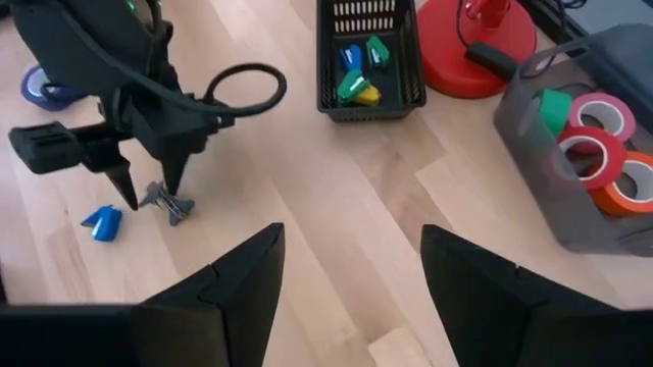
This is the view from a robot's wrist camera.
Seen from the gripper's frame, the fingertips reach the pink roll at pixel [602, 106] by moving 28.1 centimeters to the right, 0.8 centimeters up and 25.7 centimeters forward.
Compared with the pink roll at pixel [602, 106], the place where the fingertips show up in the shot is lower.
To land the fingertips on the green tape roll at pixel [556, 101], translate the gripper 21.2 centimeters to the right, 1.7 centimeters up and 22.8 centimeters forward.
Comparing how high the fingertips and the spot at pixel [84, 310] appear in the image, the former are higher.
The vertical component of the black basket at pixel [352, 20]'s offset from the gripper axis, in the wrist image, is 9.9 centimeters up.
